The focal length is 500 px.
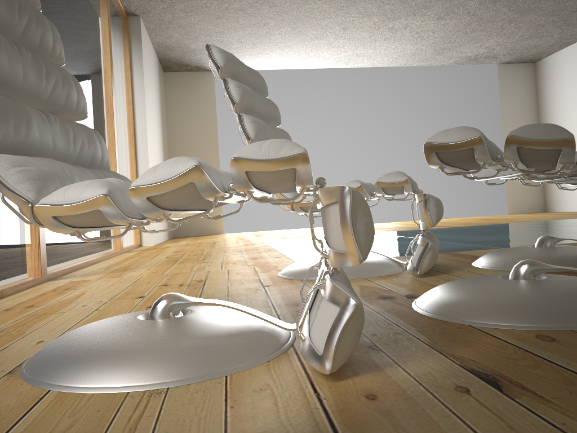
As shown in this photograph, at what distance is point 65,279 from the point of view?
2.47 metres

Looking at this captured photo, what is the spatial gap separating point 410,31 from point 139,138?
3.61m

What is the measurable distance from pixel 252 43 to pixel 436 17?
7.44 feet

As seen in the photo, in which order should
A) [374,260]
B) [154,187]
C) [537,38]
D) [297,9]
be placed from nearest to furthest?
[154,187]
[374,260]
[297,9]
[537,38]

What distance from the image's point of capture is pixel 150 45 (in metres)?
6.00

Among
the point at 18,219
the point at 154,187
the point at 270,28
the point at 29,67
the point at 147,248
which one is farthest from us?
the point at 270,28

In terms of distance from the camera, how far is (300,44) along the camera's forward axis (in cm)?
654

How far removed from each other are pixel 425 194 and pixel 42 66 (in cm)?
125

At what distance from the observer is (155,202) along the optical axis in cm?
82

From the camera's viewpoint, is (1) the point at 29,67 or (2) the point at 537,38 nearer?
(1) the point at 29,67

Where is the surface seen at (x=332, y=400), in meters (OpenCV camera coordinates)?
(0.06, 0.28, 0.70)

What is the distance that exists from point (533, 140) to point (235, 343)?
695 mm

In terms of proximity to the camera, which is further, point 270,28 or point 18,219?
point 270,28

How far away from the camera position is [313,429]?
606mm

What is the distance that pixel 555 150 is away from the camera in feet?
3.24

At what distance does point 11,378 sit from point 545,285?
1119mm

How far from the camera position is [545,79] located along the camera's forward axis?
7.96 meters

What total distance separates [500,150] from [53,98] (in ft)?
3.86

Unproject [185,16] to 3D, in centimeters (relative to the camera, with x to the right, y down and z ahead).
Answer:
(-111, -200, 540)

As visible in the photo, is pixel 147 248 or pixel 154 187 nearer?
pixel 154 187

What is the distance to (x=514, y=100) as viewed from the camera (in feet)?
26.7

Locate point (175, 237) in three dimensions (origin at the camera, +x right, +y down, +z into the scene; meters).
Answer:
(-1.63, 0.52, 7.19)

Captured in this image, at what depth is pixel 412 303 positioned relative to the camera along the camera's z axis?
52.4 inches
